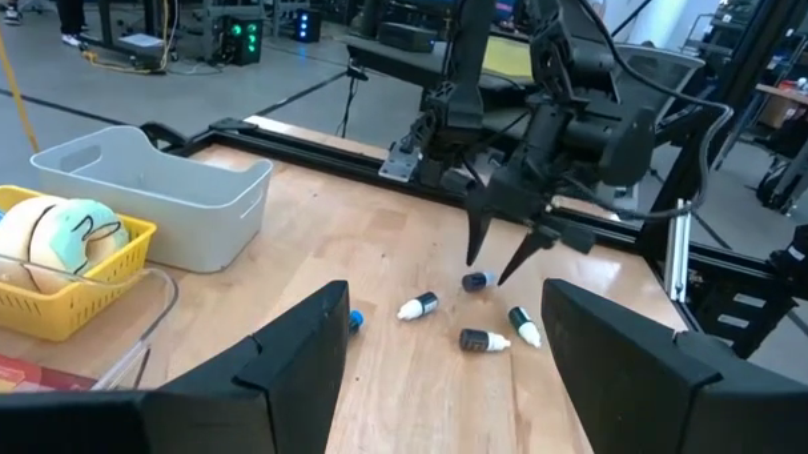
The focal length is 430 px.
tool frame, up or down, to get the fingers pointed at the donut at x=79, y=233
Down.
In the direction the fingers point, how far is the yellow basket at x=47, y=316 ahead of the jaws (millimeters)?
Approx. 169 mm.
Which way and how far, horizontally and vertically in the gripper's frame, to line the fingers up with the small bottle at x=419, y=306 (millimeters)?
5 mm to the right, 180 mm down.
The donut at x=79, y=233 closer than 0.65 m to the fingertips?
Yes.
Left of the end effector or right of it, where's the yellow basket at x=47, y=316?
Left.
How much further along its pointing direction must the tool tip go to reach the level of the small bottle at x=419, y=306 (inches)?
Approx. 11.3 in.
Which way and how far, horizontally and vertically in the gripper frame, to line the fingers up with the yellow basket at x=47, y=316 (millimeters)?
270 mm to the left, 117 mm down.
